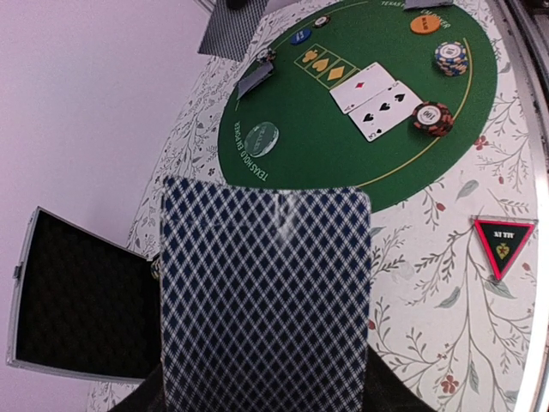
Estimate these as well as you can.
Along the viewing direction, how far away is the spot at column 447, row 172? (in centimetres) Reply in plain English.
Roughly 26.2 cm.
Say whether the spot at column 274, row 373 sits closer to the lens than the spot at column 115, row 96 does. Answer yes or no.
Yes.
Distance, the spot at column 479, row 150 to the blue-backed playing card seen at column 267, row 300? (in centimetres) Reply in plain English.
They're about 29.0 cm apart.
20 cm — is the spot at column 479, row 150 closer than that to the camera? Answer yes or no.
No.
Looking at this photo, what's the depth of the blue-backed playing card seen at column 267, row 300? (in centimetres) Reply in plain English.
Roughly 6.9 cm.
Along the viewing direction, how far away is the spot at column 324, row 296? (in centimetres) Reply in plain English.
It's about 7.0 cm away.
